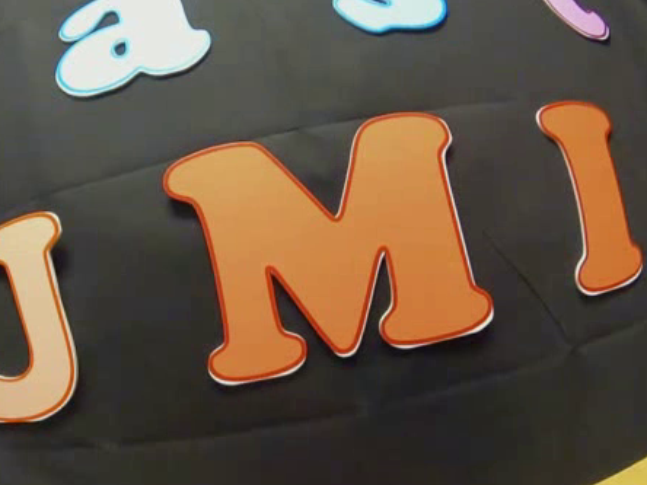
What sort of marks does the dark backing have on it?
Creases or fold lines

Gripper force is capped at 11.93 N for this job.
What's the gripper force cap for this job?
11.93 N

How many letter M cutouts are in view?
One

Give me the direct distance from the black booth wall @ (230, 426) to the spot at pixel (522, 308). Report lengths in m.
about 0.447 m

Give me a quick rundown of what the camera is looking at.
Cutout letters are mounted on a creased black backing, with a big orange M in the middle, an orange I to its right and a paler letter cut off at the left. Parts of pale blue and purple-pink letters show along the top edge. There's a small yellow patch in the bottom right corner.

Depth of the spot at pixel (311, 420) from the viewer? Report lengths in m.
about 0.577 m

